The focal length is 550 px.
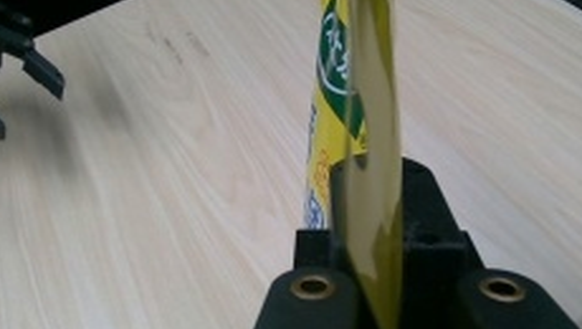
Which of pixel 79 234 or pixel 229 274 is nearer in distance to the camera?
pixel 229 274

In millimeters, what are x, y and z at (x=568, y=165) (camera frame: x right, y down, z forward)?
(200, 1, 384)

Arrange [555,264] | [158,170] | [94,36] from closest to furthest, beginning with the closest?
[555,264], [158,170], [94,36]

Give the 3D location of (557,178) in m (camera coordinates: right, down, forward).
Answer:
(0.189, 0.010, 0.379)

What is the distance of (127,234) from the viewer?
425 mm

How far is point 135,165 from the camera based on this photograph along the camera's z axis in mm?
471

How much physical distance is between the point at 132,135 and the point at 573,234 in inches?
14.31

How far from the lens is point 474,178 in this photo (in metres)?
0.393

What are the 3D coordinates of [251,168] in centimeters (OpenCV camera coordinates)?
(-3.1, 0.3, 44.2)

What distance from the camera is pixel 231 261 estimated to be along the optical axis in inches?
15.38

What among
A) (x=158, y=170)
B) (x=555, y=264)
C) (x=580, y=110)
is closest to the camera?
(x=555, y=264)

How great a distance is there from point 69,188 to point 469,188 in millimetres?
323

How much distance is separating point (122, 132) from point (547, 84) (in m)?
0.368

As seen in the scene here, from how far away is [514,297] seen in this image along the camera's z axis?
69 mm

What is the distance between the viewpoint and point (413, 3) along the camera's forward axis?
0.540 m

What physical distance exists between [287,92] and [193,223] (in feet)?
0.487

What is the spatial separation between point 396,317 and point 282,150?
1.217ft

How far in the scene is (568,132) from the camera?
403 mm

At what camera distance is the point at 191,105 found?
50.6 centimetres

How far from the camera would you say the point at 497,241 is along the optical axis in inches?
14.08

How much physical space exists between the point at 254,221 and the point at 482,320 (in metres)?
0.348

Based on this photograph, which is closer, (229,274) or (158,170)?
(229,274)

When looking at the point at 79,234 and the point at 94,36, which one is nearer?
the point at 79,234
